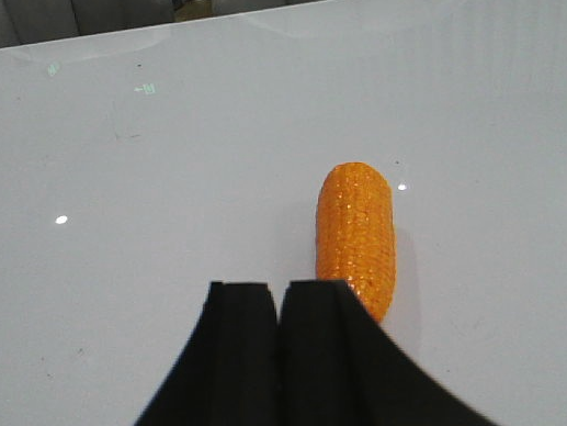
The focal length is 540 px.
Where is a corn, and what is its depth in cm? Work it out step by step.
Position in the image: (355, 243)
Edges: (316, 242), (394, 242)
Size in pixels = 394 - 316 = 78 px
Actual size ≈ 4.6 cm
Depth = focal length * actual size / size in pixels = 540 * 4.6 / 78 = 31.8 cm
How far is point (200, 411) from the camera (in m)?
0.077
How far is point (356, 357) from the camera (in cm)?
8.5
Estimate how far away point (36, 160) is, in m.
0.555
